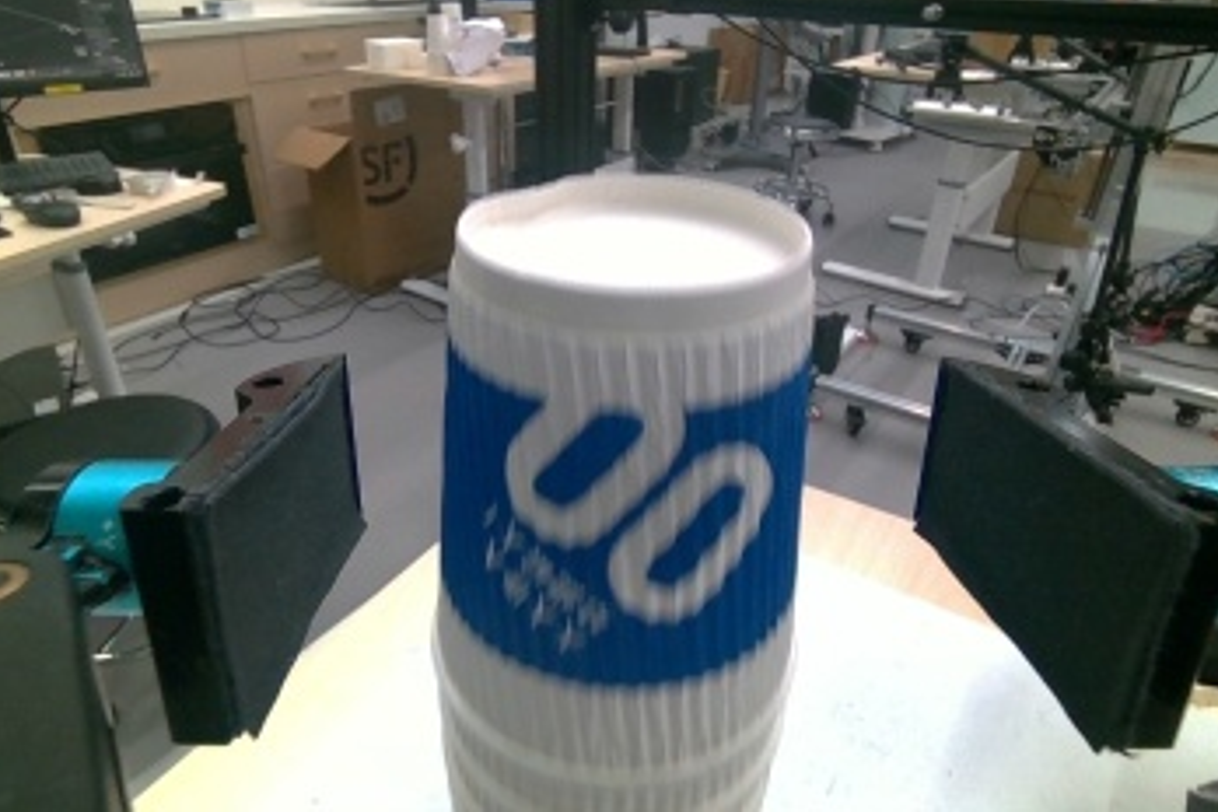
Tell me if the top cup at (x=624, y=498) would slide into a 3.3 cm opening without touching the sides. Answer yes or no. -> No.
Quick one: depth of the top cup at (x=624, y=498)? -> I'd estimate 11.4 cm.
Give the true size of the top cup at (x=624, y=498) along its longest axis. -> I'd say 9.2 cm.
